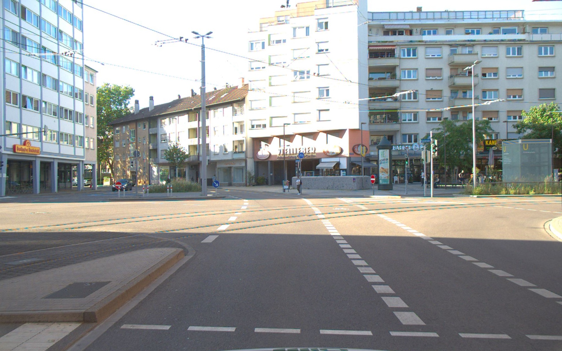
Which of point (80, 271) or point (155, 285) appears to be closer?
point (155, 285)

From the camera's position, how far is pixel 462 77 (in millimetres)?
61708

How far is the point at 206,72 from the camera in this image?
43051 millimetres

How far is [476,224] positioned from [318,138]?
48.6 meters

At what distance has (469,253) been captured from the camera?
9.75 metres

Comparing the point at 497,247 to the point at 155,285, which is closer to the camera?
the point at 155,285

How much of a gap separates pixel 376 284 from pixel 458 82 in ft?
198

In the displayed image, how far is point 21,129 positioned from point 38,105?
13.7 ft

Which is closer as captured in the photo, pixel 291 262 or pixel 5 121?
pixel 291 262

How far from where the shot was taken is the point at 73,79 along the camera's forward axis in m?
57.5

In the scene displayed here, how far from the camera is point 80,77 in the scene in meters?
59.5

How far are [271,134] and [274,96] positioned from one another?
518 cm

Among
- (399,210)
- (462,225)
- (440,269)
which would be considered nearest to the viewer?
(440,269)

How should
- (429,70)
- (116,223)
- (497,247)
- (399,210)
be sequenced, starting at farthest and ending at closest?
(429,70) → (399,210) → (116,223) → (497,247)

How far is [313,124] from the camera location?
6295 centimetres

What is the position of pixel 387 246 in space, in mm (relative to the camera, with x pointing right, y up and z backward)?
(2300, -1583, -10664)

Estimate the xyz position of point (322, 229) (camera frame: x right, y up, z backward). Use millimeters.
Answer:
(1058, -1564, -13583)

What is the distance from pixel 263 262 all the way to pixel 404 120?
57965mm

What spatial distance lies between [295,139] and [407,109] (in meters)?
15.7

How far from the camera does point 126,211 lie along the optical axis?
21081 millimetres

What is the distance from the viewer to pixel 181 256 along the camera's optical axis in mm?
8811

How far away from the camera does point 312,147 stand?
209 feet

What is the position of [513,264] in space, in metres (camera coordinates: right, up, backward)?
(4.14, -1.59, -8.58)
